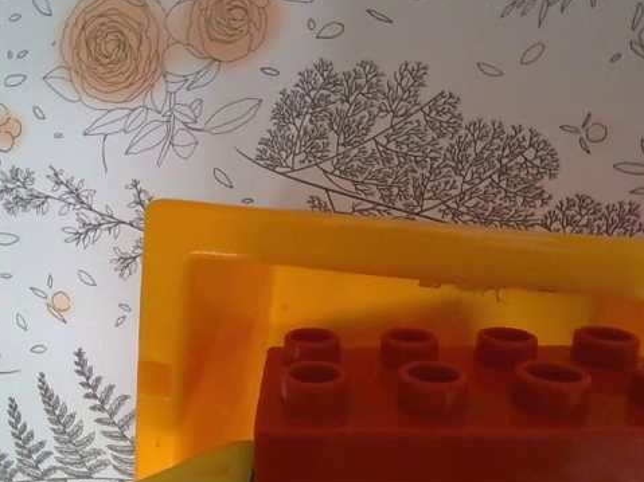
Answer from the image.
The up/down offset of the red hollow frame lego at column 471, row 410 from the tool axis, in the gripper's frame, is 25 millimeters up.
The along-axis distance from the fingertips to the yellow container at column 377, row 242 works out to 15 millimeters.
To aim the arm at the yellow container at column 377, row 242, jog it 16 millimeters right and 37 millimeters up.
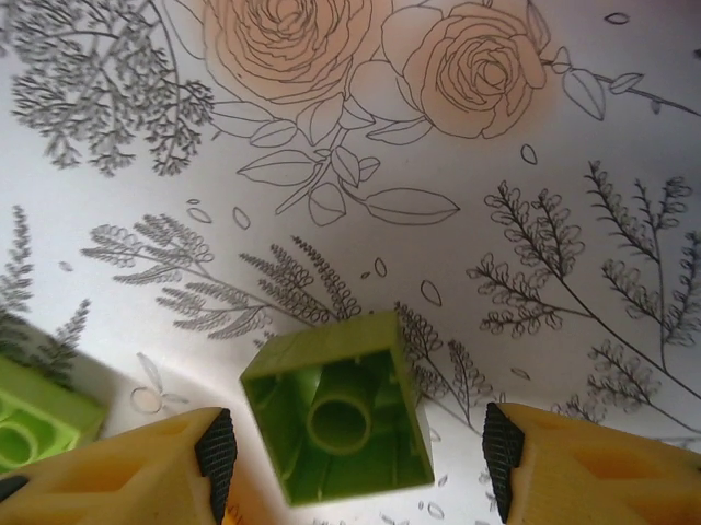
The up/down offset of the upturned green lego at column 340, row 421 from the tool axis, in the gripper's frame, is 4 millimeters up.
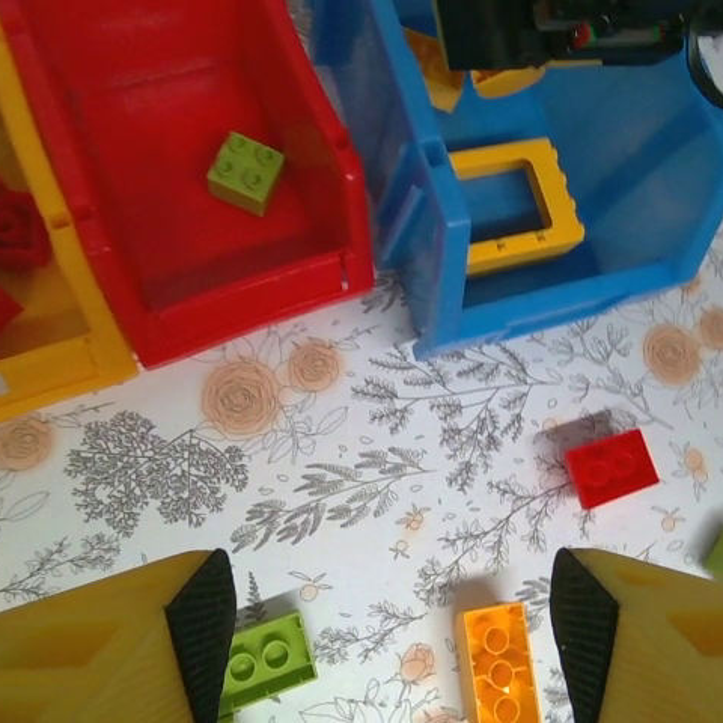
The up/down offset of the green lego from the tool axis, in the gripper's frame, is 169 millimeters down.
